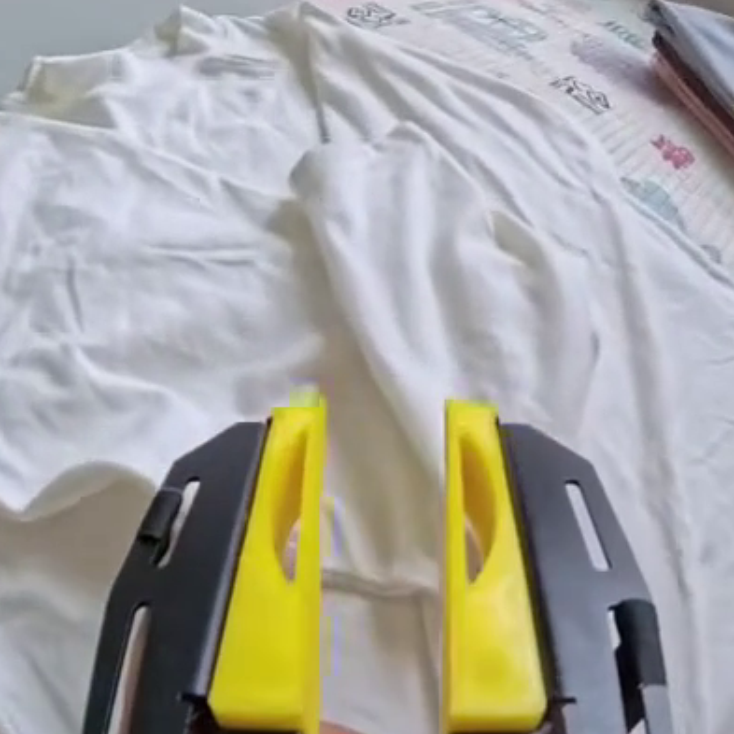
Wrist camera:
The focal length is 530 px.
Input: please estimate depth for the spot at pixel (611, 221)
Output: 410 millimeters
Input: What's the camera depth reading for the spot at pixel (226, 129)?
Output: 423 millimeters
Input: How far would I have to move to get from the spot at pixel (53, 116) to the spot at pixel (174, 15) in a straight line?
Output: 202 millimeters
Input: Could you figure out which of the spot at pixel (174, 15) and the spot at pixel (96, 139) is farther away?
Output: the spot at pixel (174, 15)
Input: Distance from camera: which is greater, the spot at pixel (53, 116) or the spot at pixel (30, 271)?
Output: the spot at pixel (53, 116)
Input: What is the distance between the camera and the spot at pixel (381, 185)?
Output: 397 millimeters
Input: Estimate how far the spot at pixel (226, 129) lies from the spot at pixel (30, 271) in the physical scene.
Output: 204 millimeters
